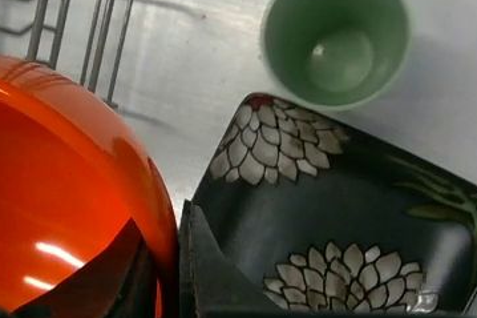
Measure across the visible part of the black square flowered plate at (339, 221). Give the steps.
True size ≈ 19.3 cm
Edge pixels: (209, 166), (475, 290)
Apparent size = sqrt((475 - 209)^2 + (290 - 166)^2) = 293 px
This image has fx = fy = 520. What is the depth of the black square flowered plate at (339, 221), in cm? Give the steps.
Depth = focal length * true size / apparent size = 520 * 19.3 / 293 = 34.3 cm
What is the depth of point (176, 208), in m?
0.411
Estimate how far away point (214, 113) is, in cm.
39.9
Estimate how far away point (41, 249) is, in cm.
17.4
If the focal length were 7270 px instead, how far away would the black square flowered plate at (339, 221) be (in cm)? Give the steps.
Depth = focal length * true size / apparent size = 7270 * 19.3 / 293 = 478.9 cm
